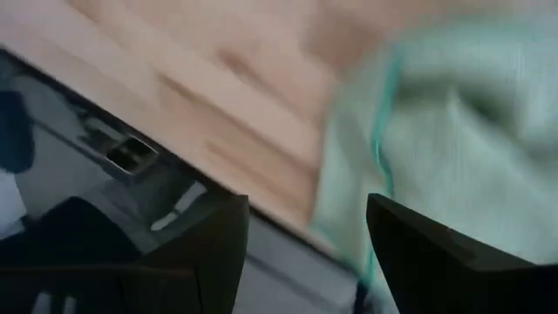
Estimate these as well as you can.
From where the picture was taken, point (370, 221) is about 10 cm away.
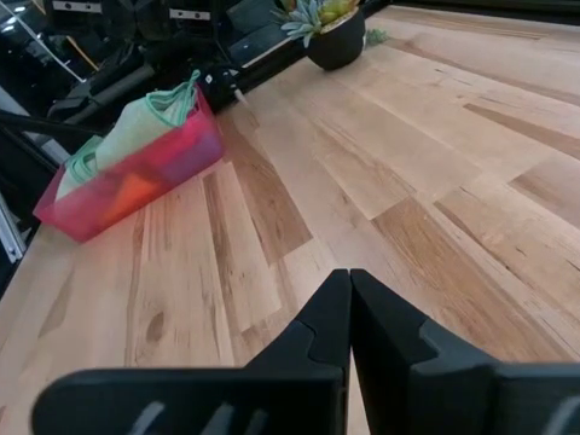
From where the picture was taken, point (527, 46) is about 37 cm away.
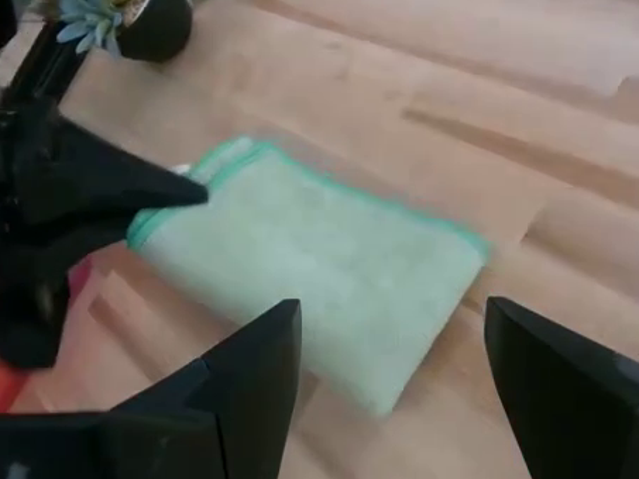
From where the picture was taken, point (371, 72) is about 34 cm away.
